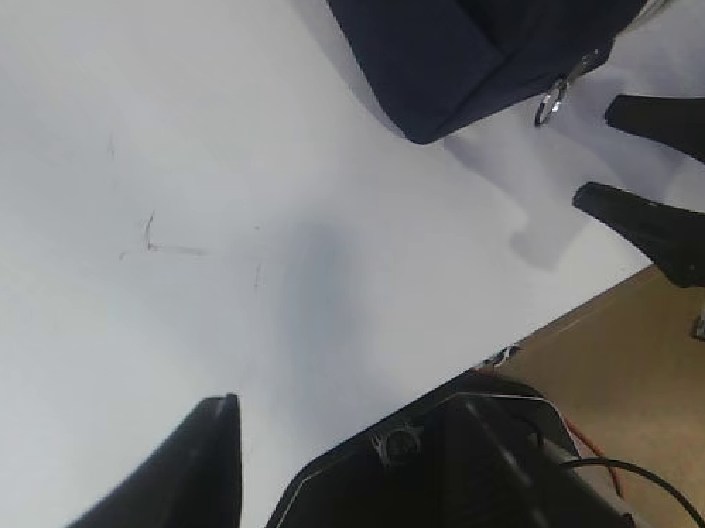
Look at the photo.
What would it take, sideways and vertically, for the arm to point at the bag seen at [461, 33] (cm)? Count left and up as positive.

-5.6, +5.9

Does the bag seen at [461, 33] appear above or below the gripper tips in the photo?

above

